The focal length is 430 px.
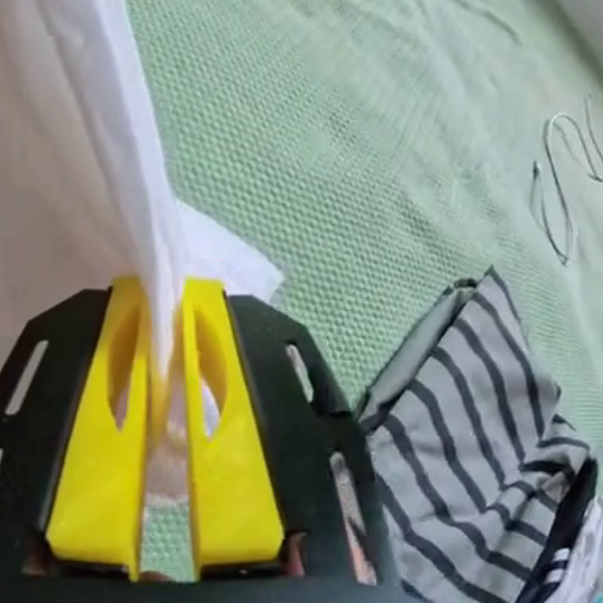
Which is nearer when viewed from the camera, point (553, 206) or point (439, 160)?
point (439, 160)

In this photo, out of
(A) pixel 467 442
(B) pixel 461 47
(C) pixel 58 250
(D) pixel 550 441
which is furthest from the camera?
(B) pixel 461 47

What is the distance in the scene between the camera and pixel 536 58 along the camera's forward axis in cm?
66.6

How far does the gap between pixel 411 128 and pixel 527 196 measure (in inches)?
8.28

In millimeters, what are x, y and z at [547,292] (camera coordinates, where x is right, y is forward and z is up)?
(286, 476, 9)

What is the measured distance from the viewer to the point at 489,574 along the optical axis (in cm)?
31.8

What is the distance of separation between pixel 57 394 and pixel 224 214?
0.208 metres

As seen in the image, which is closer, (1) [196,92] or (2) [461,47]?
(1) [196,92]

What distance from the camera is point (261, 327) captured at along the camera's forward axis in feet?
0.325

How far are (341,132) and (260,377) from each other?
29.2 centimetres

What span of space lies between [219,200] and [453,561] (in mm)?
314

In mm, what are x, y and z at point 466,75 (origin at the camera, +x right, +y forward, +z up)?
(213, 485, 265)

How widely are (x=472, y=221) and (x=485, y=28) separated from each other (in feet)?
1.261

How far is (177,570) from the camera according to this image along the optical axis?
0.223 metres

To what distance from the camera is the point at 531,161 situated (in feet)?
1.756

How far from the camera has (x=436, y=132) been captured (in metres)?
0.407

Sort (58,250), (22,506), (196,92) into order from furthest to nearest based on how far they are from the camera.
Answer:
(196,92) → (58,250) → (22,506)

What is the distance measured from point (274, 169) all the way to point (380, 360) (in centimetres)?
15.3

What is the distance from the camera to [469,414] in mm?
319

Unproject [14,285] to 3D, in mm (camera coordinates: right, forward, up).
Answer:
(-143, 187, 8)

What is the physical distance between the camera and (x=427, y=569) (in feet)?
0.929

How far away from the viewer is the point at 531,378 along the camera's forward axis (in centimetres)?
35.0

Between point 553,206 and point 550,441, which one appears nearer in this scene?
point 550,441
